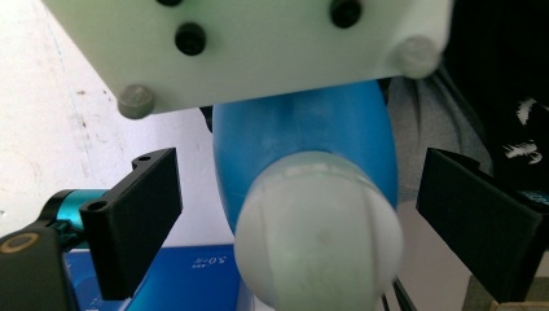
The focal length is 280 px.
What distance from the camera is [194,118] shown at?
0.921ft

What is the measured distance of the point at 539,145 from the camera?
34.3 cm

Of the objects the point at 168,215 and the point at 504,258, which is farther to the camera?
the point at 168,215

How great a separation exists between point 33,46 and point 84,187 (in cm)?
14.5

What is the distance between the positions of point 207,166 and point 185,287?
0.385 feet

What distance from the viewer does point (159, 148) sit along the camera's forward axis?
0.290 m

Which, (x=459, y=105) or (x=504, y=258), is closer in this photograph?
(x=504, y=258)

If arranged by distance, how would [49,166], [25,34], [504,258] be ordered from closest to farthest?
[504,258] → [25,34] → [49,166]

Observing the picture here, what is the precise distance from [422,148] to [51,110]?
44.5 centimetres

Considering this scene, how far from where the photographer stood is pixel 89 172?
0.299 metres

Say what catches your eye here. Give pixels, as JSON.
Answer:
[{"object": "white cap", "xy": [317, 233]}]

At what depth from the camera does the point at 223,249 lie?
12.33 inches

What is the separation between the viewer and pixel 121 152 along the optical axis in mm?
292

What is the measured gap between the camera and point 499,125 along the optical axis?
35.1 centimetres

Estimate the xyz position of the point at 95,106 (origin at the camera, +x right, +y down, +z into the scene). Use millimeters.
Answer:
(-179, -49, 278)

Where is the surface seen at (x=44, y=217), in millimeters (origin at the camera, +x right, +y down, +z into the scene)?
(-61, 16, 73)

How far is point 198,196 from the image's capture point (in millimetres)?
306

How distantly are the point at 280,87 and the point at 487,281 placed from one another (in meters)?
0.077
